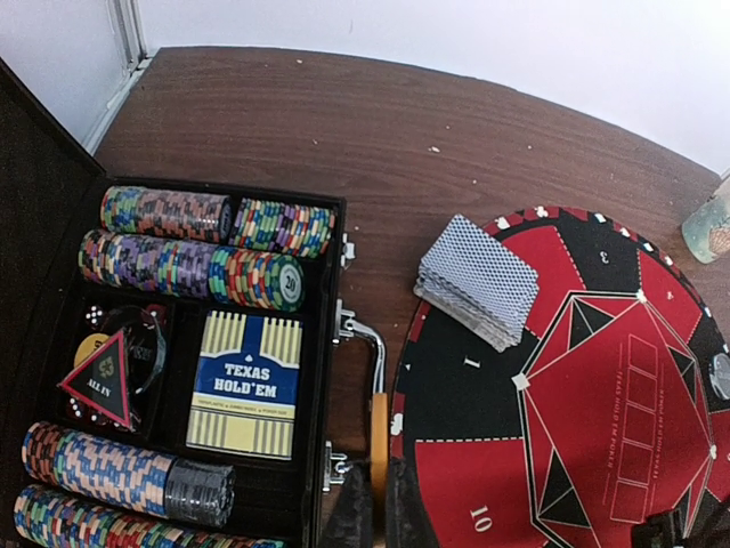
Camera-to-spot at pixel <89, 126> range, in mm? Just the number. 357
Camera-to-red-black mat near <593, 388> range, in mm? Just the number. 298
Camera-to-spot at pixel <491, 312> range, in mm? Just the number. 276
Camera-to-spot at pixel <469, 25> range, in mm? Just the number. 423
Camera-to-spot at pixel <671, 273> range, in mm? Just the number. 394
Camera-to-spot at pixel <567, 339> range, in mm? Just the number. 315
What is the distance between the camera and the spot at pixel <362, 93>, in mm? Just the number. 417
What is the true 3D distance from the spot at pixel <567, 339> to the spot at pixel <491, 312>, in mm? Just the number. 99
